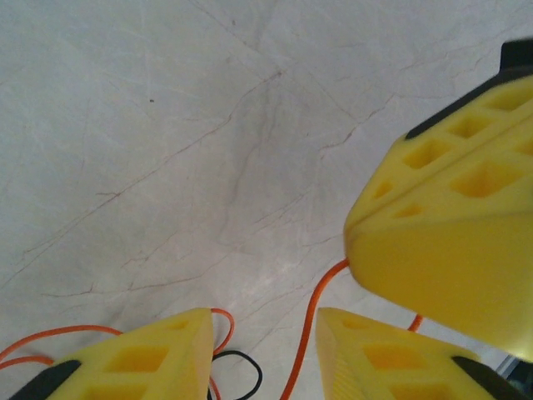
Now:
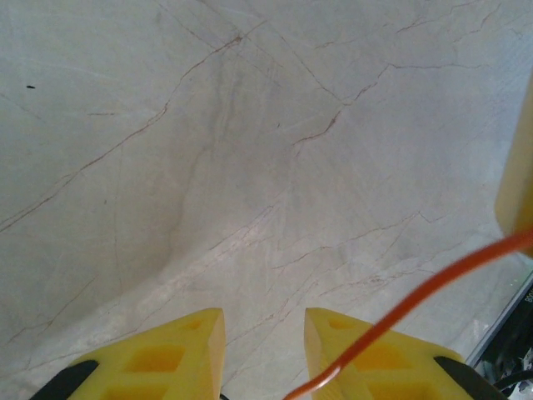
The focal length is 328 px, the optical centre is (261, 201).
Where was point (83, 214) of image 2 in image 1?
[173, 184]
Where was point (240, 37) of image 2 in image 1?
[280, 73]
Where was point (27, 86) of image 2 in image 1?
[150, 100]
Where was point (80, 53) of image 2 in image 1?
[180, 81]
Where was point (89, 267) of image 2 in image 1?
[174, 222]
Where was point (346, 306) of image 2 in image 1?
[365, 290]
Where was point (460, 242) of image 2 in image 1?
hidden
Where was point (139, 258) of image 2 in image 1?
[206, 221]
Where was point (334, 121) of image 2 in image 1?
[350, 134]
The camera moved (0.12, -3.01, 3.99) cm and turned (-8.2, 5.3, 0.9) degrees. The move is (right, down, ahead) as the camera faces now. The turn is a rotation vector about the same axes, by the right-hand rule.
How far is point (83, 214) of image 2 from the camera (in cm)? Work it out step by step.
In image 1: (173, 184)
Lens distortion: small
With the camera's turn undone = (173, 184) rotated by (8.2, -5.3, -0.9) degrees = (137, 137)
Shift in y = 137 - 214 = -77 px
Pixels from centre = 137 - 201 = -64 px
Depth = (focal length × move down - pixels from centre × move ahead) / shift = (328 × (-3.01) - (-64) × 3.99) / (-77) = (-987.28 - (-255.36)) / (-77) = -731.92 / (-77) = 9.5 cm
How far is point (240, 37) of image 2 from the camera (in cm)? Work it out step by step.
In image 1: (280, 73)
Lens distortion: small
With the camera's turn undone = (280, 73) rotated by (8.2, -5.3, -0.9) degrees = (247, 15)
Shift in y = 15 - 37 = -22 px
Pixels from centre = 15 - 201 = -186 px
Depth = (focal length × move down - pixels from centre × move ahead) / shift = (328 × (-3.01) - (-186) × 3.99) / (-22) = (-987.28 - (-742.14)) / (-22) = -245.14 / (-22) = 11.1 cm
